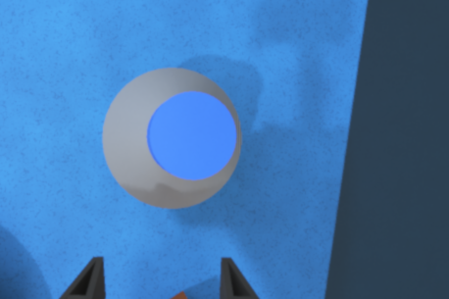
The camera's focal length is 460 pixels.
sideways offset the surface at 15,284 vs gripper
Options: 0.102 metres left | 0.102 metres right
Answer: 0.102 metres left
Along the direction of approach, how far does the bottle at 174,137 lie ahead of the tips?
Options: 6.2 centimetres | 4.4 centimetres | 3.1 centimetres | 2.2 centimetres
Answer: 4.4 centimetres
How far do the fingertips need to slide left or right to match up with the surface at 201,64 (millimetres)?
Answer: 20 millimetres right
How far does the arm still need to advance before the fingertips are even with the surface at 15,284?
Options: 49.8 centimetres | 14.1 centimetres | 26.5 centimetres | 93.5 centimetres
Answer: 14.1 centimetres
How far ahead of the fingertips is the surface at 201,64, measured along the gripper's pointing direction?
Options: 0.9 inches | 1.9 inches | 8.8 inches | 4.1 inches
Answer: 8.8 inches
